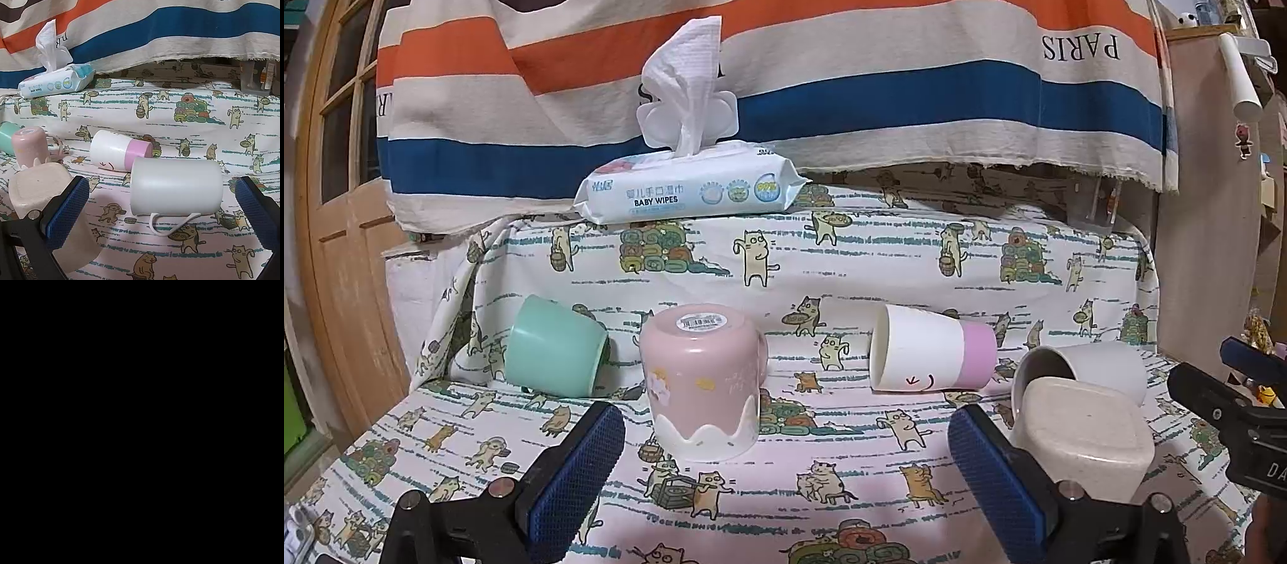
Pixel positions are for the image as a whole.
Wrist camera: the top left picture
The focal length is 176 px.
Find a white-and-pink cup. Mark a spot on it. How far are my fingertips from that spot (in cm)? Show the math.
Where the fingertips would meet: pixel (164, 174), depth ≈ 12.9 cm
White-and-pink cup: pixel (120, 150), depth ≈ 31.2 cm
Forward = object depth − fingertip depth = 31.2 − 12.9 = 18.3 cm
Right of the fingertips ≈ -7.8 cm
Down from the fingertips ≈ 0.7 cm
Distance = √(forward² + right² + down²) = √(18.3² + (-7.8)² + 0.7²) = 19.9 cm
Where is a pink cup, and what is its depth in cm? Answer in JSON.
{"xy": [29, 146], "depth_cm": 26.8}
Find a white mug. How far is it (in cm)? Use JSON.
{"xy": [176, 185], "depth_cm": 20.0}
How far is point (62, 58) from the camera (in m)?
0.40
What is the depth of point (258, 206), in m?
0.08
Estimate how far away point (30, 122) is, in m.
0.41
